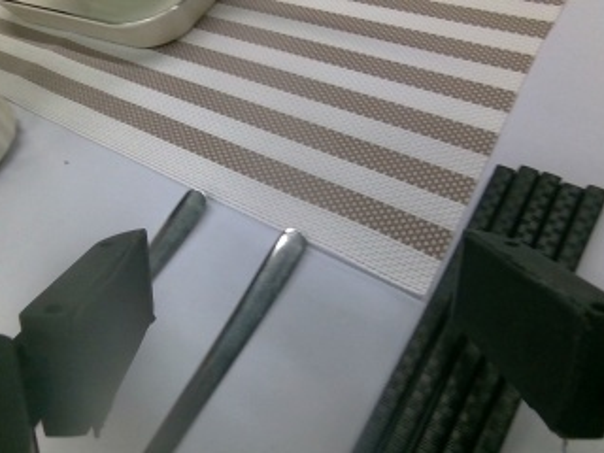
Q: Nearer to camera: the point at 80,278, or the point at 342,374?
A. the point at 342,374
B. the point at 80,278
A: B.
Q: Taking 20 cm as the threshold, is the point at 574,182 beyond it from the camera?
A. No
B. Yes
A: A.
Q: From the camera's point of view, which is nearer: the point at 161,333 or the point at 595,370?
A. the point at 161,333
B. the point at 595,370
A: B.
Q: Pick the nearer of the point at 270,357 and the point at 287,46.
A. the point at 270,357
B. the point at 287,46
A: A.
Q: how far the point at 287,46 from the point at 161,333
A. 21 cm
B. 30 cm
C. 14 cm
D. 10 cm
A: C.
